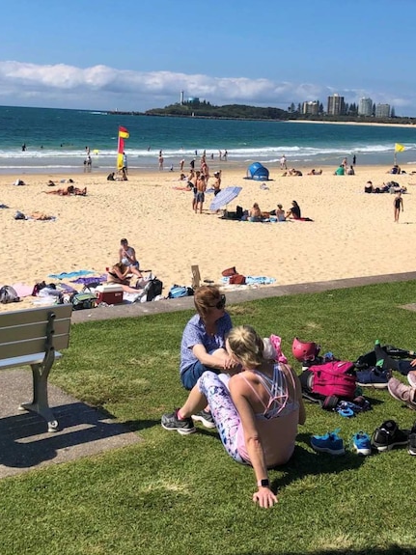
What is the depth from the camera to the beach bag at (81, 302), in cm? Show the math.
Edges: (70, 301), (96, 298)
True span across the view: about 34.3 cm
Span in the image = sqrt((96 - 70)^2 + (301 - 298)^2) = 26 px
Focal length: about 690 px
Depth = focal length * true span / span in the image = 690 * 34.3 / 26 = 910.3 cm
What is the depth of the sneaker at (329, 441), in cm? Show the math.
Edges: (309, 442), (343, 442)
True span across the view: about 21.0 cm
Span in the image = 343 - 309 = 34 px
Depth = focal length * true span / span in the image = 690 * 21.0 / 34 = 426.2 cm
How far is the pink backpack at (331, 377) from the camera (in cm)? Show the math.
Edges: (307, 380), (356, 380)
True span across the view: about 36.4 cm
Span in the image = 356 - 307 = 49 px
Depth = focal length * true span / span in the image = 690 * 36.4 / 49 = 512.6 cm
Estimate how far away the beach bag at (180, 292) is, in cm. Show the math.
Edges: (167, 293), (194, 290)
True span across the view: about 36.4 cm
Span in the image = sqrt((194 - 167)^2 + (293 - 290)^2) = 27 px
Depth = focal length * true span / span in the image = 690 * 36.4 / 27 = 930.2 cm
